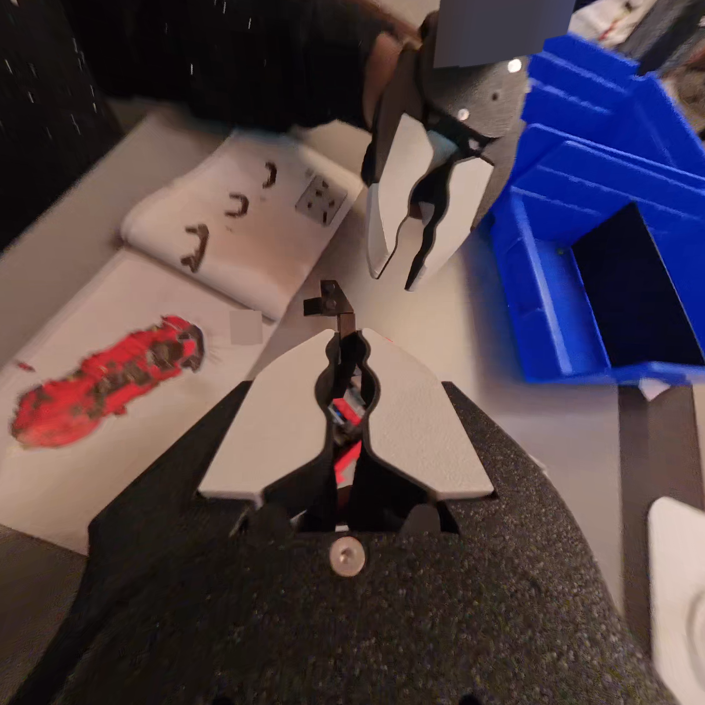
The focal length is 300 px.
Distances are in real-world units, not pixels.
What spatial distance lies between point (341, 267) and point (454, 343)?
133mm

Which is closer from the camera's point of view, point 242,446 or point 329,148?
point 242,446

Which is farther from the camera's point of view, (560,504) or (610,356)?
(610,356)

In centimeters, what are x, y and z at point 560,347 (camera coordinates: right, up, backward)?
(17.6, 0.4, -25.0)

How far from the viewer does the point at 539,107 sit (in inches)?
16.64

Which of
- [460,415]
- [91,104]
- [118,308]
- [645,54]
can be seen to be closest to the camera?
[460,415]

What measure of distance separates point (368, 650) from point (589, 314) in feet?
1.430

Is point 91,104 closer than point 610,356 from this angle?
Yes

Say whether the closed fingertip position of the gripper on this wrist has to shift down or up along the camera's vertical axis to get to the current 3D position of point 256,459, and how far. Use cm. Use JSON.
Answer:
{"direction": "down", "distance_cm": 3.4}

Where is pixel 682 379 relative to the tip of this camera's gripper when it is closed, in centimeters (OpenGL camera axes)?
(30.6, -3.4, -12.9)

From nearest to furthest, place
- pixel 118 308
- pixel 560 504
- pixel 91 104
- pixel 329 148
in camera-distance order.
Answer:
pixel 560 504 → pixel 118 308 → pixel 91 104 → pixel 329 148

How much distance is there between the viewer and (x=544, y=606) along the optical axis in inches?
1.76

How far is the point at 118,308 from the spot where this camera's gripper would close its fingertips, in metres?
0.181

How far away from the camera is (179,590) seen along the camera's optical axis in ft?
0.150

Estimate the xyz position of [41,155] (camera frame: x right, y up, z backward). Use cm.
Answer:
(-21.9, 13.8, -20.8)

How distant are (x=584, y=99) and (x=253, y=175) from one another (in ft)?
1.586

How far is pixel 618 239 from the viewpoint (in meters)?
0.336

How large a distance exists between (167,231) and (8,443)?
0.536 ft

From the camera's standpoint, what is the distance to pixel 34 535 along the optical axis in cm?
16.6

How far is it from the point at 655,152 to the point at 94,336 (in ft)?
2.141

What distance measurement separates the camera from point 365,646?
0.041m

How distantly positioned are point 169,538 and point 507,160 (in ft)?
0.818

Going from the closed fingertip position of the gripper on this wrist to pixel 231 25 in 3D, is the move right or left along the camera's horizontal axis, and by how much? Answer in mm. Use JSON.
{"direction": "left", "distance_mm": 91}

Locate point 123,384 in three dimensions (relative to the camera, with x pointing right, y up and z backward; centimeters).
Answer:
(-15.5, -2.2, -20.0)

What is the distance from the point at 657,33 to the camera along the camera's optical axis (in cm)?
43.7

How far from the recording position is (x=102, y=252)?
0.722 feet

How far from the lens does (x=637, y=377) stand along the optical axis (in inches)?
10.00
